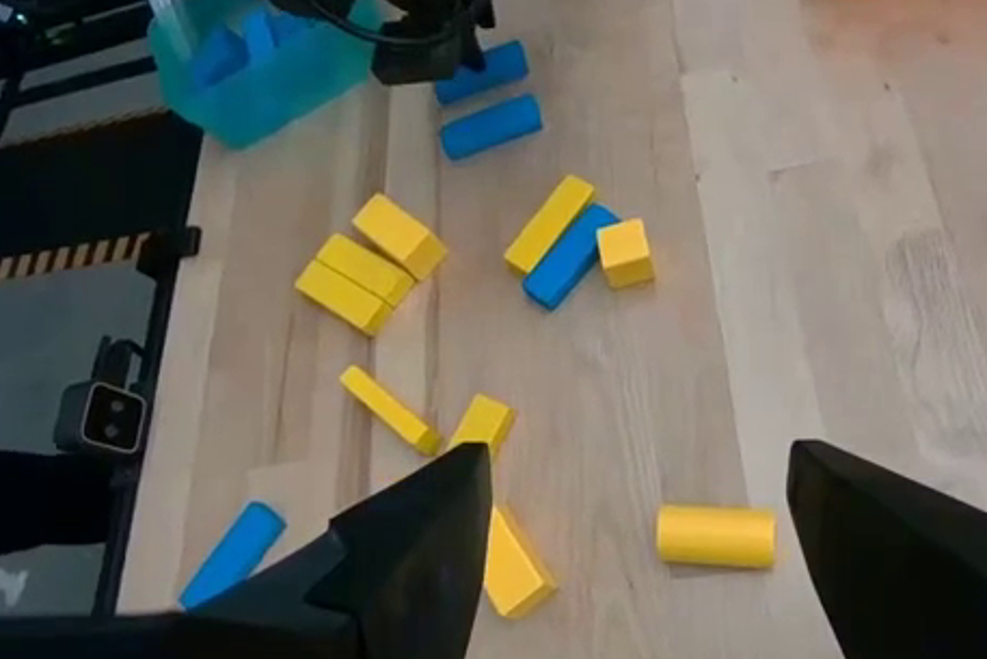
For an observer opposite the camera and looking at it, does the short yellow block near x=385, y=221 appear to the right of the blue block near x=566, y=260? yes
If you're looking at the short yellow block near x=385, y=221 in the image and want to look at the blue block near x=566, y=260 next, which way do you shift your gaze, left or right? right
